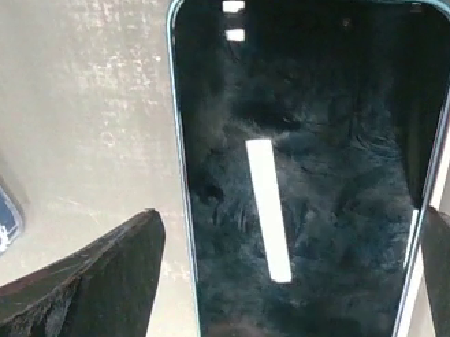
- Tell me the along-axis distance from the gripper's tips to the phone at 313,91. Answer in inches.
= 0.7
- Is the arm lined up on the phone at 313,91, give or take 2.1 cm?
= no
